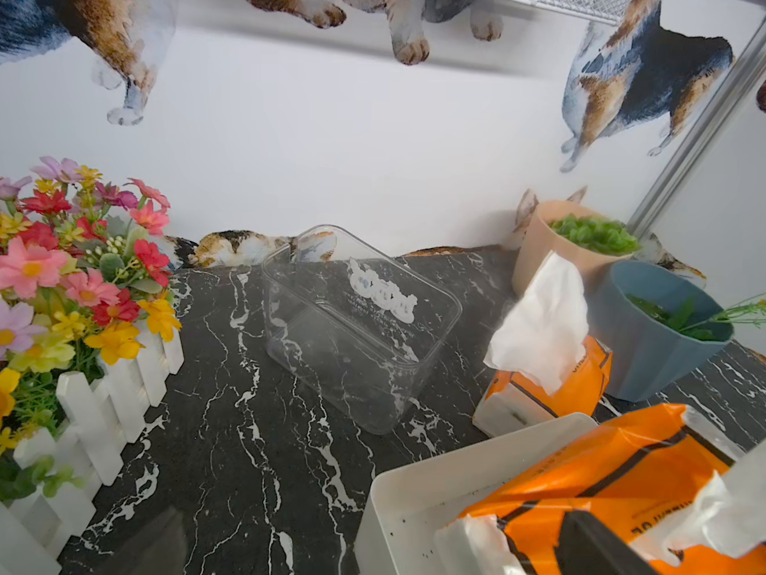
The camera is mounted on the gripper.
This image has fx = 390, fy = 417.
**Moving sideways, through which edge could the tissue box at 515,405 leave the frame after the shorter trip: right or left?
A) left
B) right**
B

**For a person standing where the camera is and facing the same way, which hand, right or left, is farther from the flower planter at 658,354?
A) right
B) left**
B

